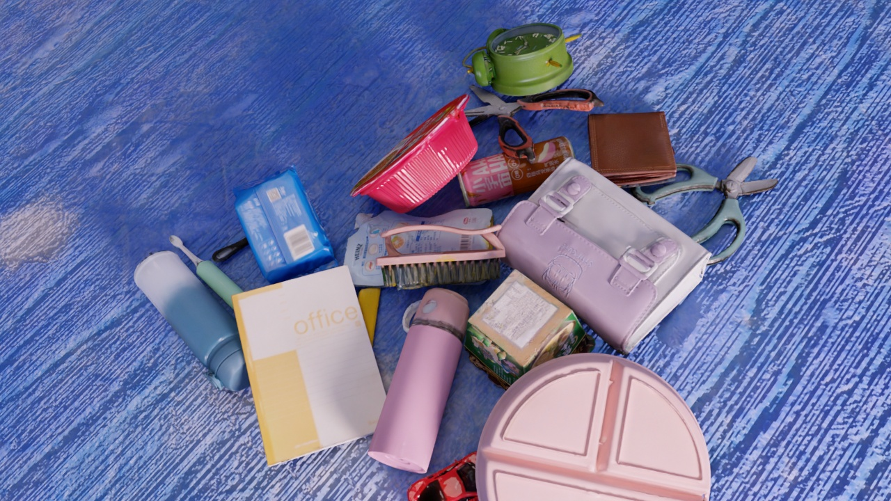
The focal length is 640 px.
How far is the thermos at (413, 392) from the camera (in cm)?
71.3
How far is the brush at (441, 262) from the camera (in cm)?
73.7
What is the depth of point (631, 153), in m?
0.794
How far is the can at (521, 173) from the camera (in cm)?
81.7
